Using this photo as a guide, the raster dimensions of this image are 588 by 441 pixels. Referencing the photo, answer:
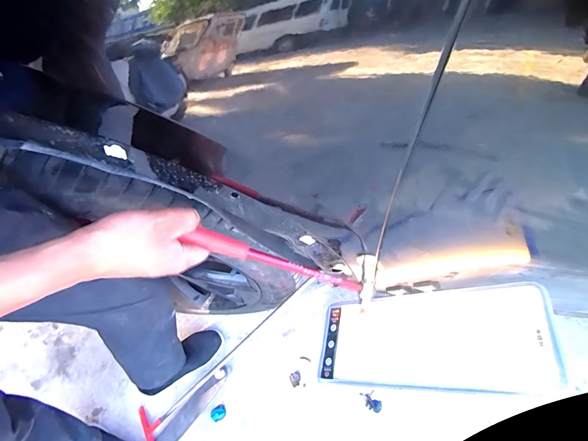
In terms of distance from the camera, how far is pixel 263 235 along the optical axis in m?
0.496

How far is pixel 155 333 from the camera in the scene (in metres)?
0.646

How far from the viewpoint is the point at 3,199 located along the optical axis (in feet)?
1.219

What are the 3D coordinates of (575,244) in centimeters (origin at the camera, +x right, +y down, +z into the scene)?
(37.1, 3.1, 42.5)

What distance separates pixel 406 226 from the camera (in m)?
0.404

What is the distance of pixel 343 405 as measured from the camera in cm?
94.5

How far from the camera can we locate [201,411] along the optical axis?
2.897 feet

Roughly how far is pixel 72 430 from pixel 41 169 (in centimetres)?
62.5

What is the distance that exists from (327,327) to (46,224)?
541 millimetres

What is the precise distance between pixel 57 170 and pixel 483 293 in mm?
699

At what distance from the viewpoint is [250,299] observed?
2.620 ft

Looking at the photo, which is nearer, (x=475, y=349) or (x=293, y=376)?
(x=475, y=349)

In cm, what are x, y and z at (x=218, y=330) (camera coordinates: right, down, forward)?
(-23.6, 34.0, 100.1)

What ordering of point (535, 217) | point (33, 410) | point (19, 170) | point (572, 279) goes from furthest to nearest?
1. point (33, 410)
2. point (572, 279)
3. point (19, 170)
4. point (535, 217)

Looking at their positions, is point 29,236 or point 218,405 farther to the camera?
point 218,405

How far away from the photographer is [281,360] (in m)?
0.977

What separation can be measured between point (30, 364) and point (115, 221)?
103.2cm

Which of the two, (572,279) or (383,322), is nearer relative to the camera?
(572,279)

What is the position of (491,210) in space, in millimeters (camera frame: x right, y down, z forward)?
(225, -11, 366)

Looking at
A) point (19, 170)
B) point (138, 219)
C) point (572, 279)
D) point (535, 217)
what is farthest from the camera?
point (572, 279)

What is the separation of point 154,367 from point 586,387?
1318 mm

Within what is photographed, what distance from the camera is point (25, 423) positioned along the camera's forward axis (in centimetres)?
55.5

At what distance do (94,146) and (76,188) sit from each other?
0.503 feet
